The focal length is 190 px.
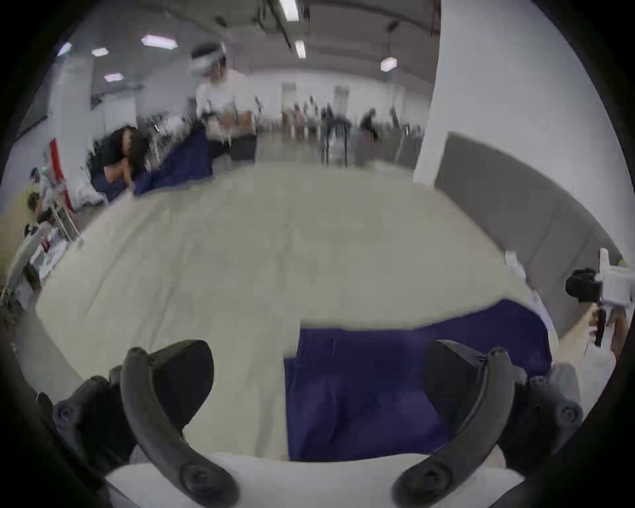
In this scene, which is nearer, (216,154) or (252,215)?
(252,215)

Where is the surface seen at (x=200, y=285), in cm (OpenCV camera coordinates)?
(-24.5, 6.5, 34.2)

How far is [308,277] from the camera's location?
392mm

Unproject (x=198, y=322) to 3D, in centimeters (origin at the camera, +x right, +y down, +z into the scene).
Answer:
(-21.5, 12.3, 28.2)

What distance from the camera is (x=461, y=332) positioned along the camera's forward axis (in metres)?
0.298

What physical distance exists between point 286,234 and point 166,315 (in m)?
0.351

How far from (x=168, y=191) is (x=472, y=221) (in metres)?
1.593

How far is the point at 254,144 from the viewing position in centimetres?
113.4

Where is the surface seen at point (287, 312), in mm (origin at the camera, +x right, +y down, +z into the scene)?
(-55, 104, 323)

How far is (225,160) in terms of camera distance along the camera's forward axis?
113.3cm

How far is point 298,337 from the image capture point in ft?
0.944

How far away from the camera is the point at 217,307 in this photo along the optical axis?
1.022 feet

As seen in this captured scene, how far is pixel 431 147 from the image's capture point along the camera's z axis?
1230 mm

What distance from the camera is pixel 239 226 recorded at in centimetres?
51.5

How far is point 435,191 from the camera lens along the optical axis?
1050mm

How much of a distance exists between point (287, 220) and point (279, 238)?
94mm

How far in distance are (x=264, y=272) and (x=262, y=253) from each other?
65 mm

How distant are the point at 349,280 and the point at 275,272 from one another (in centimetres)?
15.6

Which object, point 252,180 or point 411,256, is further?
point 252,180

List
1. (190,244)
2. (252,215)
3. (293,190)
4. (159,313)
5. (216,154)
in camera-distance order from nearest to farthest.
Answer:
1. (159,313)
2. (190,244)
3. (252,215)
4. (293,190)
5. (216,154)

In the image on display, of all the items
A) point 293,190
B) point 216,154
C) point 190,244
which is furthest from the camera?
point 216,154

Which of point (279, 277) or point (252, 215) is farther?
point (252, 215)

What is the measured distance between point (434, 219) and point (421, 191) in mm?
388
